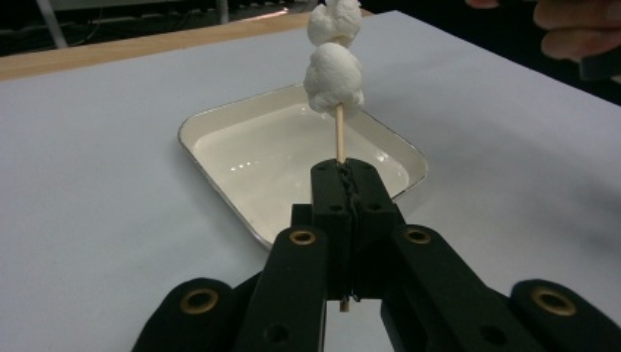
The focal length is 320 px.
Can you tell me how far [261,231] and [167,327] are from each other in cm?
15.2

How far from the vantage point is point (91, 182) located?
0.214 metres

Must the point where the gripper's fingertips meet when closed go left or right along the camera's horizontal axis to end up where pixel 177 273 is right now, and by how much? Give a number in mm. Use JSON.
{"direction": "left", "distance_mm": 84}

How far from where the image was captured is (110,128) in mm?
256

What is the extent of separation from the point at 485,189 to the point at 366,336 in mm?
164

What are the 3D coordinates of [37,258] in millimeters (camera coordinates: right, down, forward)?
(-150, 45, 173)

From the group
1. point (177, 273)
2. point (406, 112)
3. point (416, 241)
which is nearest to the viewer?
point (416, 241)

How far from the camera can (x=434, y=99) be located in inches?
14.05

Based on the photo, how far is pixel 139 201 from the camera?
0.208 m

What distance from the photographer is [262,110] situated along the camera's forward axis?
0.942 ft

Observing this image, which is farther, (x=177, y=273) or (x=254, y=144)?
(x=254, y=144)

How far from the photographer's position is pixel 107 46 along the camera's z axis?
1.280 ft

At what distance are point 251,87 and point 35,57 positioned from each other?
0.248 m

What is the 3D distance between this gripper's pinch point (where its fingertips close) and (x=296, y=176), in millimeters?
128

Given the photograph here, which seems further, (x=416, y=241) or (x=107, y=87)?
(x=107, y=87)

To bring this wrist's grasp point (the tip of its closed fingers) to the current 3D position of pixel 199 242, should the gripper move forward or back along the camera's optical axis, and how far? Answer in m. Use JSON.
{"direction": "forward", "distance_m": 0.079}

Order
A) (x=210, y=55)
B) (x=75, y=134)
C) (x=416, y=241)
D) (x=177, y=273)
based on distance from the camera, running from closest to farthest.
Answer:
1. (x=416, y=241)
2. (x=177, y=273)
3. (x=75, y=134)
4. (x=210, y=55)

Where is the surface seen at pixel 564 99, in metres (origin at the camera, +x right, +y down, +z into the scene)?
(0.324, -0.099, 0.402)

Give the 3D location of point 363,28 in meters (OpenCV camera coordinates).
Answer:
(0.082, -0.227, 0.487)

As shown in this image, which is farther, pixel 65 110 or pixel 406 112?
pixel 406 112

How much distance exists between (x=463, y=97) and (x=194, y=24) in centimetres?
192.0

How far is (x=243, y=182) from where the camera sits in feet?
0.752

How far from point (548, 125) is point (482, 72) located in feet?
0.386

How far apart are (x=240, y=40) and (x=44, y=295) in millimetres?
339

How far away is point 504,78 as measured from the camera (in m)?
0.422

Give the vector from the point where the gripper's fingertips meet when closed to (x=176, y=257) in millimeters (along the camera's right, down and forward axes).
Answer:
(-87, 39, 70)

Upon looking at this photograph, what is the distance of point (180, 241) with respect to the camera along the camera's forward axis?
19.1 centimetres
